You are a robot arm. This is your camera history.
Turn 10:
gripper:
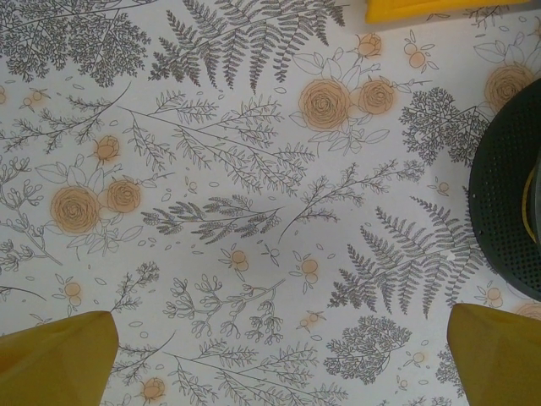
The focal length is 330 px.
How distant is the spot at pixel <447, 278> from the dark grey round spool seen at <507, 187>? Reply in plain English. approx 86 millimetres
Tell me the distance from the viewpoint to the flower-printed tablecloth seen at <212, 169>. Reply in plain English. 262 millimetres from the camera.
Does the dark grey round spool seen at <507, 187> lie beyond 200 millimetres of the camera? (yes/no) yes
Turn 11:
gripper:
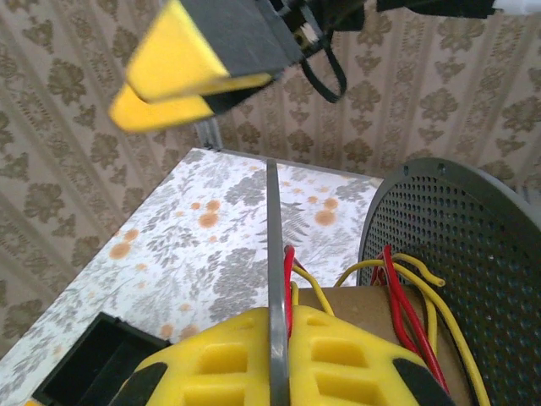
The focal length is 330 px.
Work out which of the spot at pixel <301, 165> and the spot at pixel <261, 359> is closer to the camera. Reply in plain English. The closer one is the spot at pixel <261, 359>.
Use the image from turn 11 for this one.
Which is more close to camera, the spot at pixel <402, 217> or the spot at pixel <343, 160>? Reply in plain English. Pretty sure it's the spot at pixel <402, 217>.
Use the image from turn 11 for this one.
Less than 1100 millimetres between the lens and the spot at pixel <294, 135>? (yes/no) yes
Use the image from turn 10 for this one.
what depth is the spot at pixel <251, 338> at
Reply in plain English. Looks like 273 millimetres.
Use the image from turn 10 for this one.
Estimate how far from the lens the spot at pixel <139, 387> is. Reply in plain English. About 276 millimetres from the camera.
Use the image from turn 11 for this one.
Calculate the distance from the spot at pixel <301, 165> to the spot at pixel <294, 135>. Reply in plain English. 80 millimetres
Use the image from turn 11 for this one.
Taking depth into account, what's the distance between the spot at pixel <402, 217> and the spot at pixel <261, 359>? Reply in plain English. I'd say 105 millimetres.
